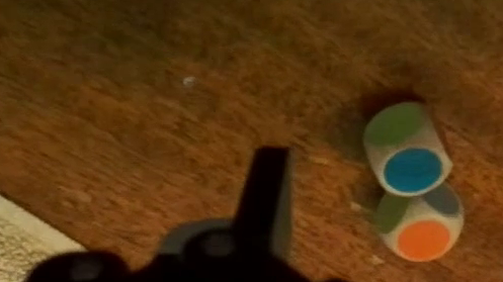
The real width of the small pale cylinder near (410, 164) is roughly 2 centimetres.
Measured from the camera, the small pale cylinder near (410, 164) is 20 centimetres away.
